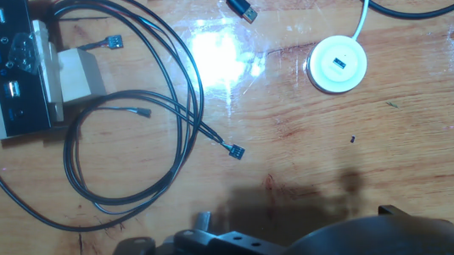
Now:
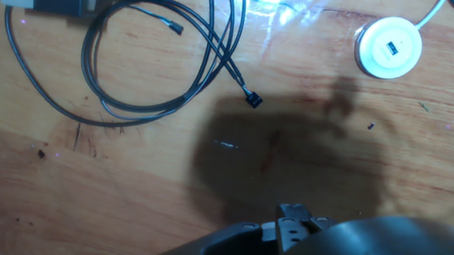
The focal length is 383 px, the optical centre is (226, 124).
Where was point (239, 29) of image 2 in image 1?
[200, 94]
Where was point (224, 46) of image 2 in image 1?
[192, 113]
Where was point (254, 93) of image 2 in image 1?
[234, 146]
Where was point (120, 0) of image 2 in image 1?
[87, 106]
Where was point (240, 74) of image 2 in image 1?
[215, 132]
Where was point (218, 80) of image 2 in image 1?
[197, 145]
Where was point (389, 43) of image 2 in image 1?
[335, 60]
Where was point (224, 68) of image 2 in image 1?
[199, 132]
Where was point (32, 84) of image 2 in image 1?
[25, 211]
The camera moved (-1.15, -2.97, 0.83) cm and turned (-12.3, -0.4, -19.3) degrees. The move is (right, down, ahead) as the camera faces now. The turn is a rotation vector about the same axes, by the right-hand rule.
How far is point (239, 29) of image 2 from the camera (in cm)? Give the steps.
Same point in image 1: (200, 94)
Lens distortion: small
With the camera's turn undone = (200, 94) rotated by (12.3, 0.4, 19.3) degrees = (228, 3)
Shift in y = 3 - 29 = -26 px
Pixels from centre = 3 - 124 = -121 px
Depth = (focal length · move down - pixels from centre · move ahead) / shift = (383 · (-2.97) - (-121) · 0.83) / (-26) = (-1137.51 - (-100.43)) / (-26) = -1037.08 / (-26) = 39.9 cm
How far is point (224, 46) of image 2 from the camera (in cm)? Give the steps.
Same point in image 1: (192, 113)
Lens distortion: small
With the camera's turn undone = (192, 113) rotated by (12.3, 0.4, 19.3) degrees = (213, 20)
Shift in y = 20 - 46 = -26 px
Pixels from centre = 20 - 124 = -104 px
Depth = (focal length · move down - pixels from centre · move ahead) / shift = (383 · (-2.97) - (-104) · 0.83) / (-26) = (-1137.51 - (-86.32)) / (-26) = -1051.19 / (-26) = 40.4 cm
